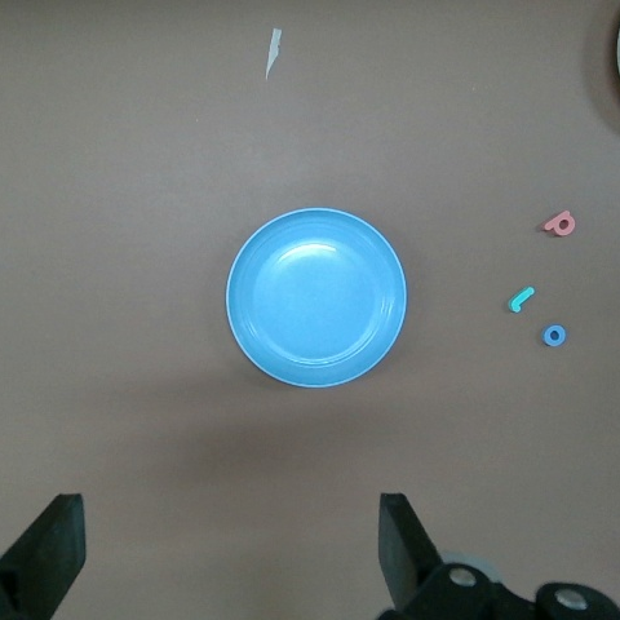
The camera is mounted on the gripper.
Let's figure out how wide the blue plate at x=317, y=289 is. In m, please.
Around 0.197 meters, I'd say.
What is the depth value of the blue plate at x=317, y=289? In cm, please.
About 56.6 centimeters.
